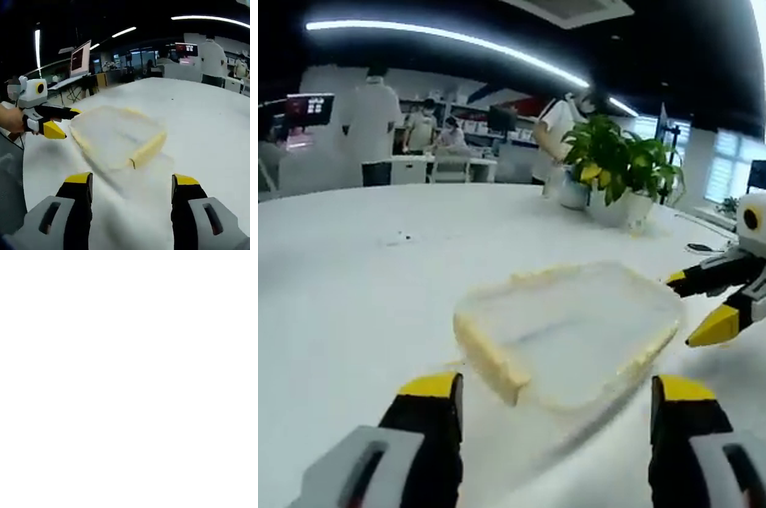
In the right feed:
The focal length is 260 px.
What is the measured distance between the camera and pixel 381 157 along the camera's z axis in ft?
7.215

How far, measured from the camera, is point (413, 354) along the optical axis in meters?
0.198

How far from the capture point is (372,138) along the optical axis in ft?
6.666

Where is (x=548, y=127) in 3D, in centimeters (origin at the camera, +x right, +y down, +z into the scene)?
(21.6, -84.1, 156.9)

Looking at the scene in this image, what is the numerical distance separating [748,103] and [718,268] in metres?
5.178

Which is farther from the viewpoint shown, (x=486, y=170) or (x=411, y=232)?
(x=486, y=170)

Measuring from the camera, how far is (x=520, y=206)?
0.783m

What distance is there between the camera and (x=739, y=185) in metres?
3.598

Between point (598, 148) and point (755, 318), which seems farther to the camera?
point (598, 148)

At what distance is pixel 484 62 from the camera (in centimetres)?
409.8

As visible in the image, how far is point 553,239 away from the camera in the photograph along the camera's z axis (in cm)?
52.5

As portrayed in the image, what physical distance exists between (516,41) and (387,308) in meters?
4.419

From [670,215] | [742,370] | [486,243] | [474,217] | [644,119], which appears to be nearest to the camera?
[742,370]

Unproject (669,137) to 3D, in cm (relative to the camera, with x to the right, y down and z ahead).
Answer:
(143.8, -112.6, 192.4)

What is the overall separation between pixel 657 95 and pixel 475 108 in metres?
3.907

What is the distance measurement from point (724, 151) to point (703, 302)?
578.0 centimetres

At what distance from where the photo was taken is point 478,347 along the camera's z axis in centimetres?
13.0

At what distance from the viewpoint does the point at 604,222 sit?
741 millimetres

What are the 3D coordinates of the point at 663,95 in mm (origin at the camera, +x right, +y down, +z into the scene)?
(2813, -3205, 3720)

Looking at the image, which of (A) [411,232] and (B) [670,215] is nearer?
(A) [411,232]

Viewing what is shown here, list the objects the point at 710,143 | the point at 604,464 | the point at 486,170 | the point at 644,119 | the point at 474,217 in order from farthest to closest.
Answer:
the point at 644,119 > the point at 710,143 > the point at 486,170 > the point at 474,217 > the point at 604,464

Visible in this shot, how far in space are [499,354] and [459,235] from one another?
0.380 m

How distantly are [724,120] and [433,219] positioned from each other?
6.099 metres
